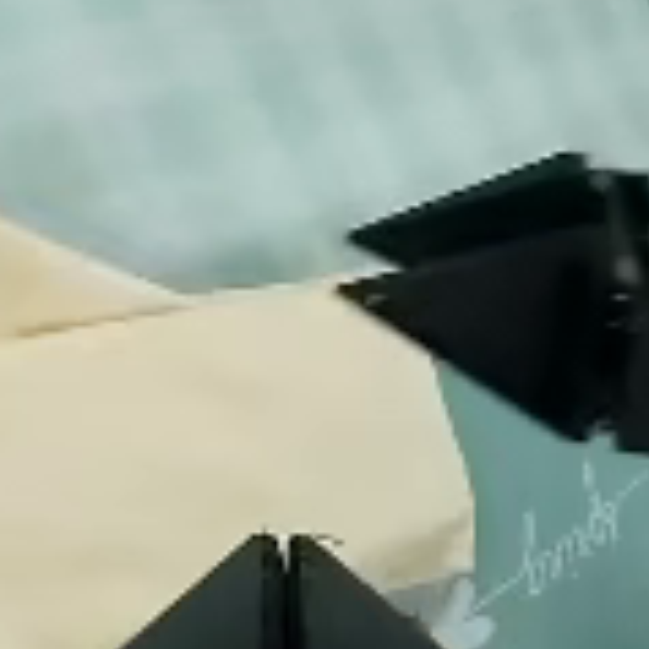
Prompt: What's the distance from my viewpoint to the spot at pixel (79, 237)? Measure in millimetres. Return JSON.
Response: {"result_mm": 566}

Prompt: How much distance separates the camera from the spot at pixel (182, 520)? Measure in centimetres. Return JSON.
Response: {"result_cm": 54.5}

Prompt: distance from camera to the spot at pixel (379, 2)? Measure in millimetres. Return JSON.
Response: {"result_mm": 757}

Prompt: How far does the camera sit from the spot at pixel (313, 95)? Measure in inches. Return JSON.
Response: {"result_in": 27.3}

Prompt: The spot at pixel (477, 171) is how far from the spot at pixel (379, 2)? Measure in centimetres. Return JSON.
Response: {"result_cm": 11.2}

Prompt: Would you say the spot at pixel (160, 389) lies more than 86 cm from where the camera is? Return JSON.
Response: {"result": false}

